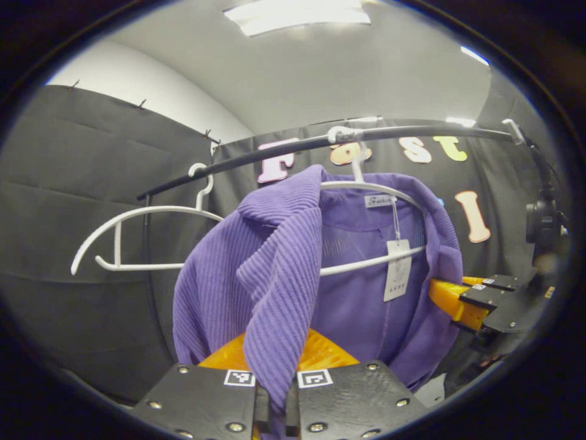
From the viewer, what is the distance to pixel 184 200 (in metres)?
0.97

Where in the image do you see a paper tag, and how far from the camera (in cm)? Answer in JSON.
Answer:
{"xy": [397, 270], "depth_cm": 22.2}

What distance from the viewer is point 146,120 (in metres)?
0.78

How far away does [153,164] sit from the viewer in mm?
826

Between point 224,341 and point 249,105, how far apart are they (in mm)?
2767

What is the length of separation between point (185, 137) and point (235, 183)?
54.7cm

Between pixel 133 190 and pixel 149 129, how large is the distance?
1.552ft

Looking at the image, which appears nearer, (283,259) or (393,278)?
(283,259)

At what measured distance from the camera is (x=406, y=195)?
0.768 feet

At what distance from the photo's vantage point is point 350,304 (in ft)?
0.65

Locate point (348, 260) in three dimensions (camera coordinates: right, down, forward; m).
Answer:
(0.062, 0.050, 0.203)

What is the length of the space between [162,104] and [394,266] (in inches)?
73.42

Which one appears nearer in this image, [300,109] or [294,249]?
[294,249]

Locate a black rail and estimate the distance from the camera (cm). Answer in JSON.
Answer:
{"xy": [309, 145], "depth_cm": 25.4}

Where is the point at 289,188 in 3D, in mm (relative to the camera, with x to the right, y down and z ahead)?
(-3, -30, 165)

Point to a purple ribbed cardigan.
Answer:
(273, 269)

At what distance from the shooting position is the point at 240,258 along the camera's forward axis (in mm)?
145

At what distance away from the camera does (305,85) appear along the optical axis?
1.86m

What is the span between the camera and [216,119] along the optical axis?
176.9 centimetres

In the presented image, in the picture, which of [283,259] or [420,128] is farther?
[420,128]

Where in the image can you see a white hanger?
(370,186)
